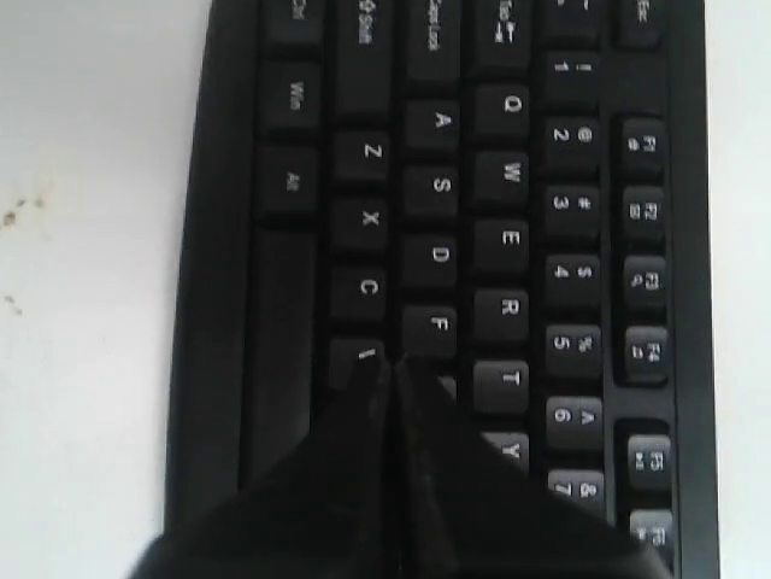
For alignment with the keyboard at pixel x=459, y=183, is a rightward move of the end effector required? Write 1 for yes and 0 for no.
1
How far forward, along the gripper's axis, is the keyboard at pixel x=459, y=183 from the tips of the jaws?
6.1 cm
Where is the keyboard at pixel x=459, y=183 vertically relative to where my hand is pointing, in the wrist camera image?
up 3.7 cm
